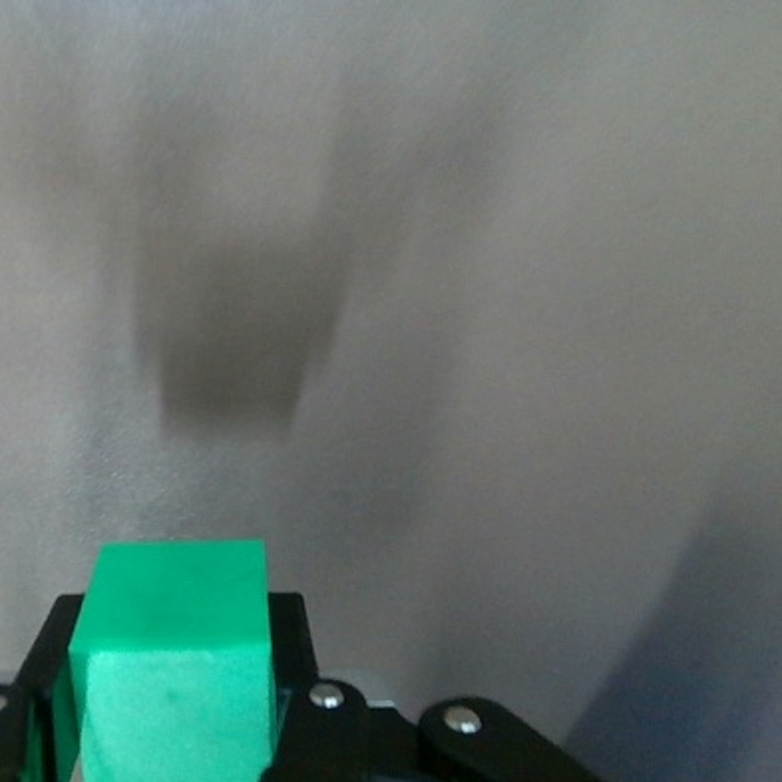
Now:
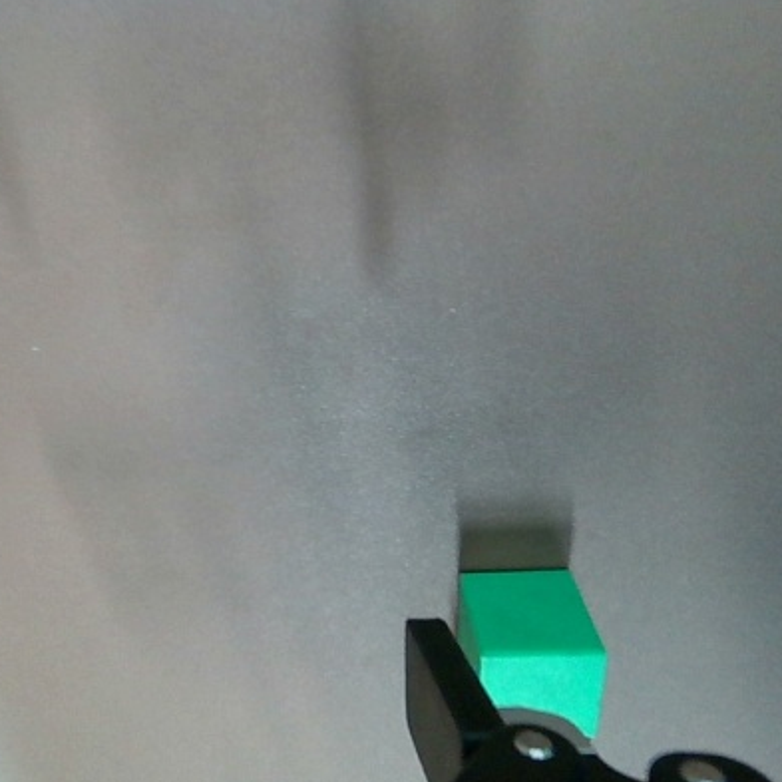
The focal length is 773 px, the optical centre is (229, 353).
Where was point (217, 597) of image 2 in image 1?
out of view
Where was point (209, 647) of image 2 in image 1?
out of view
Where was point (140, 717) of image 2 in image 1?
out of view
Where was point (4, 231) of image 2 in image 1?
out of view
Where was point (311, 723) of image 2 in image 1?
out of view
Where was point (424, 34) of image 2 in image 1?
[112, 521]
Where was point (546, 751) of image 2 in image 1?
on the gripper
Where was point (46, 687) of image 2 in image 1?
out of view
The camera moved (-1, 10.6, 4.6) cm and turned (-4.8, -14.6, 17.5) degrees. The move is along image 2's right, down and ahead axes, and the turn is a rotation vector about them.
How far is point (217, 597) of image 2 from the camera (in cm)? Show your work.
Match in image 1: out of view, so can't triangulate
Depth ≈ 26.0 cm
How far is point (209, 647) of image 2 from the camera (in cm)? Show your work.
Match in image 1: out of view, so can't triangulate
Depth ≈ 27.0 cm
